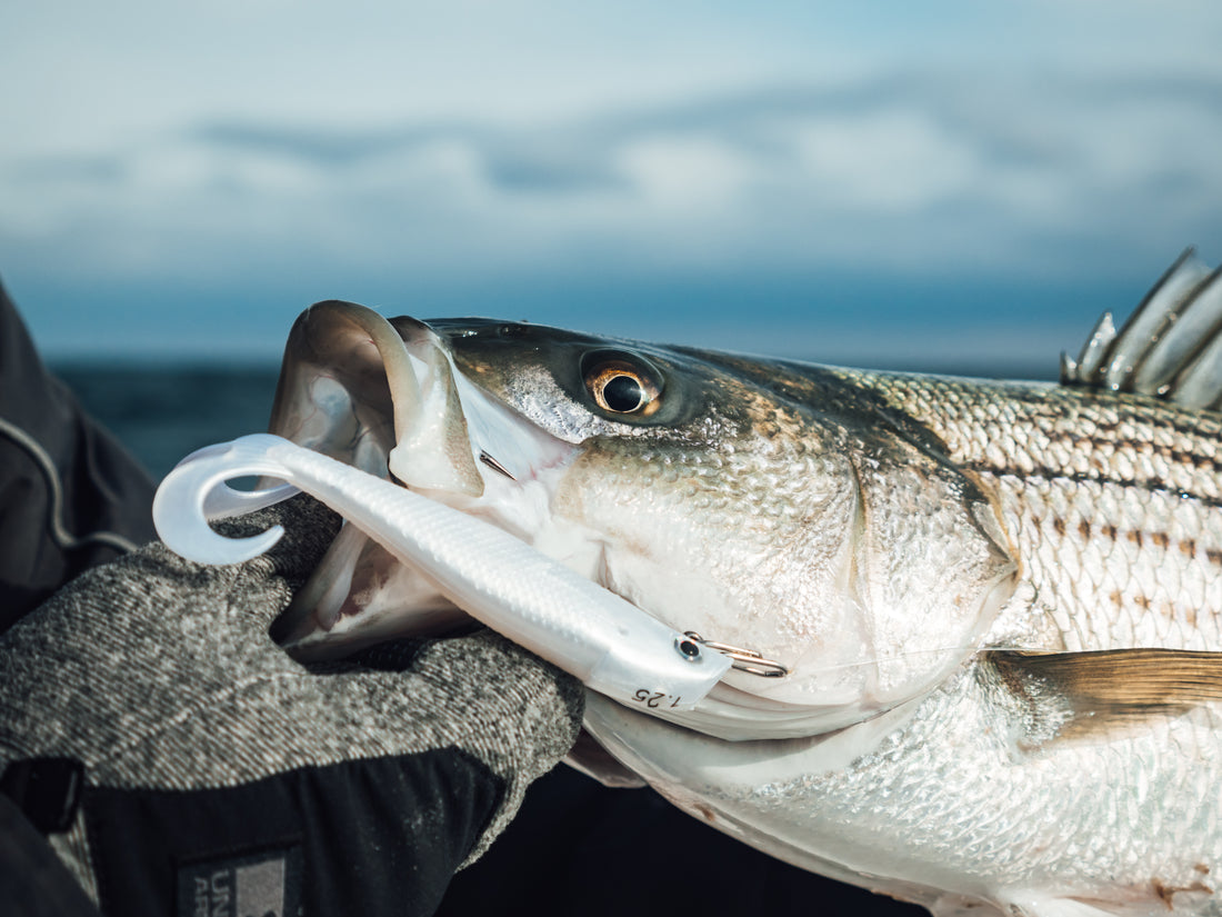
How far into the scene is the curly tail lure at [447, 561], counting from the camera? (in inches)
about 11.1 in
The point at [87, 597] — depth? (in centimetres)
about 28.1 cm
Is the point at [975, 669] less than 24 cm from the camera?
nope
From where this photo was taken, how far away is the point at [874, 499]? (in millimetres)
about 354 mm
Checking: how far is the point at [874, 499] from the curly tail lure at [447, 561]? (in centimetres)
about 13.2 cm
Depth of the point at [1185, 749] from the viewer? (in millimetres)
about 373 mm
